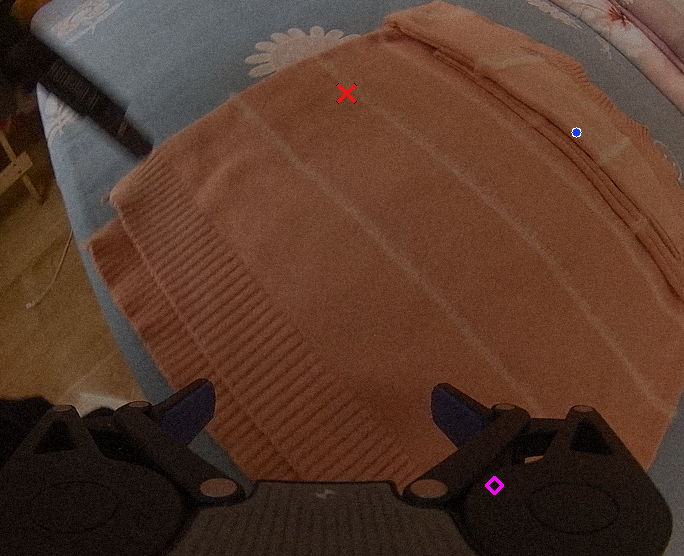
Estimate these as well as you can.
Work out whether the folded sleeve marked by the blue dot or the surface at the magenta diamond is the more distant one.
The folded sleeve marked by the blue dot
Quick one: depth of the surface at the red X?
0.278m
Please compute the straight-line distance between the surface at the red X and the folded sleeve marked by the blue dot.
0.218m
